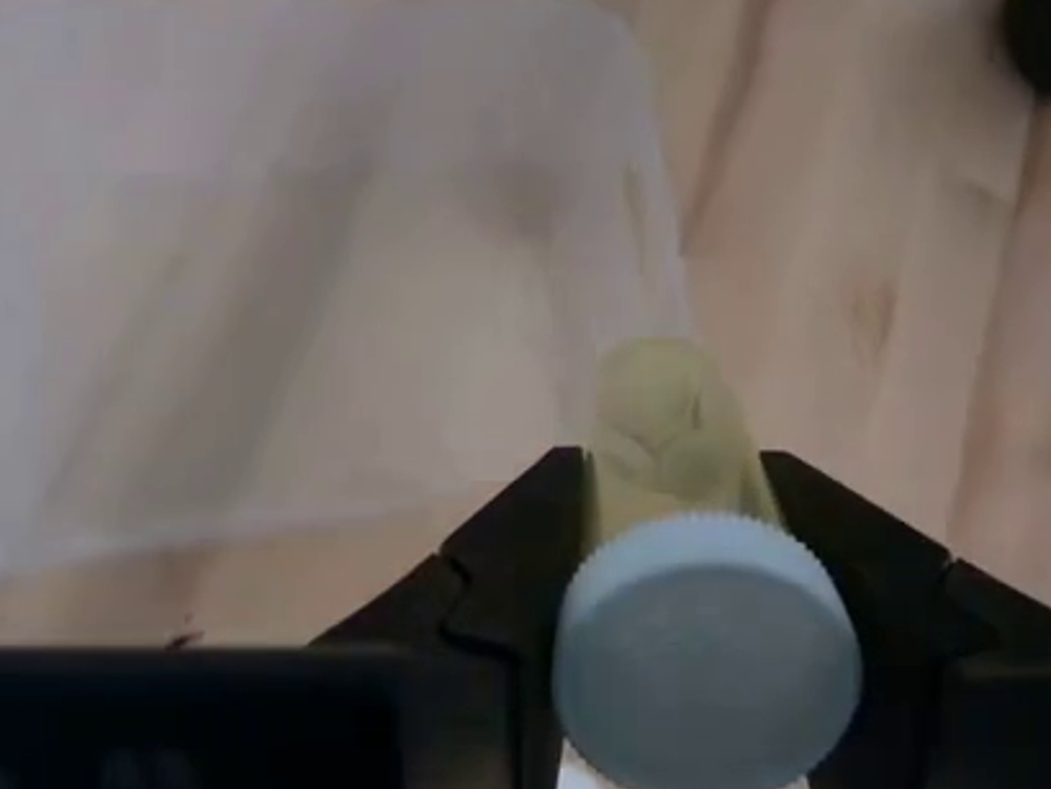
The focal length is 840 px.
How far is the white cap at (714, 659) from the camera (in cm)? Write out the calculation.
Physical size ≈ 2.5 cm
Endpoints: (556, 659), (859, 659)
Apparent size = 859 − 556 = 303 px
Distance = focal length × physical size / apparent size = 840 × 2.5 / 303 = 6.9 cm
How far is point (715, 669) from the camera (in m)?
0.07
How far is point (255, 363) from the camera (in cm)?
26.8
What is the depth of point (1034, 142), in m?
0.37
